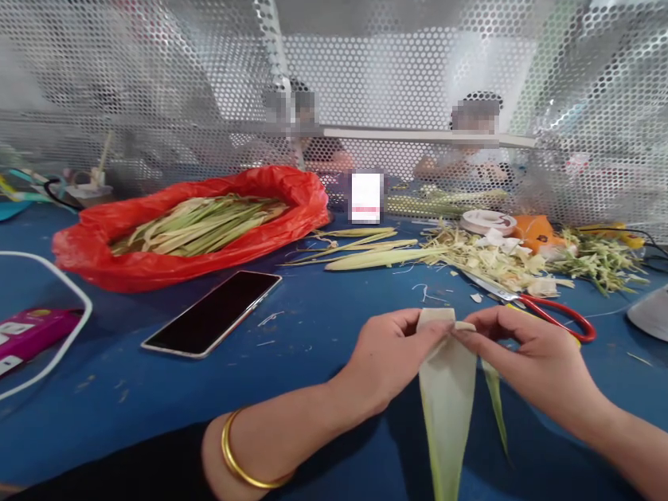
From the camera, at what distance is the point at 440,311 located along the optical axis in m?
0.22

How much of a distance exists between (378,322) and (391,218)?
18.38 inches

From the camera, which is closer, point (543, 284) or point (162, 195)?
point (543, 284)

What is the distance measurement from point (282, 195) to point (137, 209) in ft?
0.74

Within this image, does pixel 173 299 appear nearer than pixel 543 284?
No

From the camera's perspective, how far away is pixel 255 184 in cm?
58.2

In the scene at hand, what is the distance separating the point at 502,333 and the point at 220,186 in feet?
1.97

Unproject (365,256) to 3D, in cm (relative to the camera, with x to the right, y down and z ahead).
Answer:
(5.7, 1.5, 43.5)

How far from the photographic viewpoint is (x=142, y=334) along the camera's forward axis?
13.62 inches

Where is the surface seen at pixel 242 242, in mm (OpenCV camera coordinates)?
(-136, -16, 422)

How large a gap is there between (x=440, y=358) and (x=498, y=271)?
253 millimetres

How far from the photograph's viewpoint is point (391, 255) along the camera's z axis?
1.427ft

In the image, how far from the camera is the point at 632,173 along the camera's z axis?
1.234 feet

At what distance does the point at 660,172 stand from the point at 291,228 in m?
0.71

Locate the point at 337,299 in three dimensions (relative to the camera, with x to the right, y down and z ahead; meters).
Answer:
(0.007, 0.096, 0.369)

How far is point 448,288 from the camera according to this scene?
36.4 cm

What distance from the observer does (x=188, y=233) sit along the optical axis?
453 millimetres

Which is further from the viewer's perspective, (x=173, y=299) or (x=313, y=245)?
(x=313, y=245)

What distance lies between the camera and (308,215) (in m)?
0.43

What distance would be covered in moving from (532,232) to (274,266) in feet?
1.59

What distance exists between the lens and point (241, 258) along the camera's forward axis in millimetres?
376
